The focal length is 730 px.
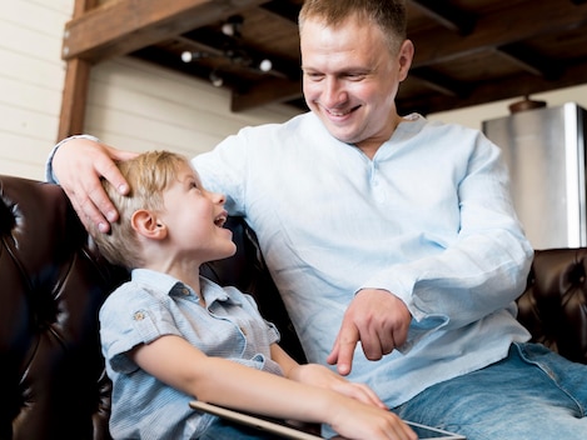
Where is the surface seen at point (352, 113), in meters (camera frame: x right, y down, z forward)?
(0.12, -0.22, 1.52)

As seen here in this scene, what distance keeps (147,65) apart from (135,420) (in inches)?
200

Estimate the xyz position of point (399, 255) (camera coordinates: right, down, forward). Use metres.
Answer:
(0.21, 0.07, 1.42)

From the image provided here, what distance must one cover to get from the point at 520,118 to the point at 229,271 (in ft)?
13.0

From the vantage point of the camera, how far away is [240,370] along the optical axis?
1049mm

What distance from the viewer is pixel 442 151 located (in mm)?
1547

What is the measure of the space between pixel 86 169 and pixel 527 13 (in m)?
4.04

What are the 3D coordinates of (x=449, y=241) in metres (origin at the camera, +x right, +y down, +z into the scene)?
(0.31, 0.04, 1.46)

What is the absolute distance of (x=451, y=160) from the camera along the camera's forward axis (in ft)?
5.00

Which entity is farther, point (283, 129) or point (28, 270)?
point (283, 129)

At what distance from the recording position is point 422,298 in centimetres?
122

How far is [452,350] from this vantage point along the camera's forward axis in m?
1.31

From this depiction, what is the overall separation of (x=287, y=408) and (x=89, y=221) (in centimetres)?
54

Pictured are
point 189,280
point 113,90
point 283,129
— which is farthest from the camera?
point 113,90

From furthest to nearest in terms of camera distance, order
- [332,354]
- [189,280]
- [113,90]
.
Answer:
[113,90], [189,280], [332,354]

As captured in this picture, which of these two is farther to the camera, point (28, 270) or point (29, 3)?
point (29, 3)

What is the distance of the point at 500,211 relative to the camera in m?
1.47

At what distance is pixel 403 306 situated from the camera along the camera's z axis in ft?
3.77

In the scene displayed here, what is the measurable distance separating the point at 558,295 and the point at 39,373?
4.13 ft

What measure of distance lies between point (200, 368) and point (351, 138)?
677mm

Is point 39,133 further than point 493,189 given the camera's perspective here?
Yes

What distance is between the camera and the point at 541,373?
1304mm

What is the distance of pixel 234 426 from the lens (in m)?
1.00
